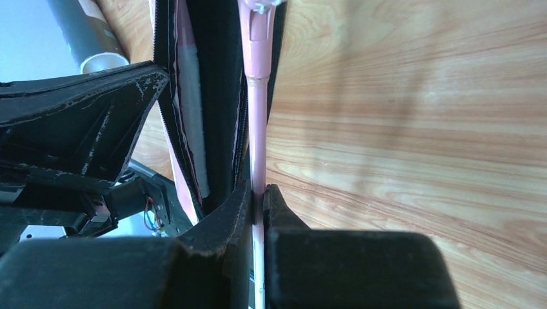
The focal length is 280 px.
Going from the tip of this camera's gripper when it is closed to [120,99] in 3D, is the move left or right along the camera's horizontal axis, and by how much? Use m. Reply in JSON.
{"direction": "left", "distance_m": 0.084}

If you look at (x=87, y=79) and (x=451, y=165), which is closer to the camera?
(x=451, y=165)

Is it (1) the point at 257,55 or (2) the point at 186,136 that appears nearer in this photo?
(1) the point at 257,55

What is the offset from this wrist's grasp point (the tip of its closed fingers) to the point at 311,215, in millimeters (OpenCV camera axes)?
(38, 32, 68)

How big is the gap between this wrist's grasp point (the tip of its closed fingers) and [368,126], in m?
0.072

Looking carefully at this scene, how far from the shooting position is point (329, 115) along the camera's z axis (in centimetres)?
17.9

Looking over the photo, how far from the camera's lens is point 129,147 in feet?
0.592

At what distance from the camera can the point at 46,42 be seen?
2.033 ft

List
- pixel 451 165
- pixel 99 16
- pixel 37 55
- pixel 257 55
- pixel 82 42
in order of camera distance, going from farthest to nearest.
pixel 37 55, pixel 99 16, pixel 82 42, pixel 451 165, pixel 257 55

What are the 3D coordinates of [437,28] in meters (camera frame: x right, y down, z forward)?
(0.075, -0.056, 0.122)

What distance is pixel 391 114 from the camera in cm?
14.9

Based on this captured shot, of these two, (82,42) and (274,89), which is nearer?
(274,89)

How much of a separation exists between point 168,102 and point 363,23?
131mm

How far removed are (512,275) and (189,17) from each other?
0.220 metres

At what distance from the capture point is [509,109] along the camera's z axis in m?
0.112

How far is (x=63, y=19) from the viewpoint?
15.90 inches

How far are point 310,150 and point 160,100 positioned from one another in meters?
0.110

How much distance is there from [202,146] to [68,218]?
0.094 metres

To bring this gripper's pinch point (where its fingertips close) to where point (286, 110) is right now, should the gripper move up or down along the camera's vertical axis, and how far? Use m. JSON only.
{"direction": "up", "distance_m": 0.049}

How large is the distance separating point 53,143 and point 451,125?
8.01 inches

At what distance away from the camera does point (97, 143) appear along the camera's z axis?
163 millimetres

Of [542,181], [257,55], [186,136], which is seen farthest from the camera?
[186,136]

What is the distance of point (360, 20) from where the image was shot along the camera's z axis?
14.7 cm

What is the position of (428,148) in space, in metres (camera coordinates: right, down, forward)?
(0.080, -0.002, 0.140)

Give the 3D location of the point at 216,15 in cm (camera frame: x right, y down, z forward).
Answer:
(-3.4, -8.6, 17.1)

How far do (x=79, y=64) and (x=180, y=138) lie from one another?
29.9 cm

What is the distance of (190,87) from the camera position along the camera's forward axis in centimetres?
18.9
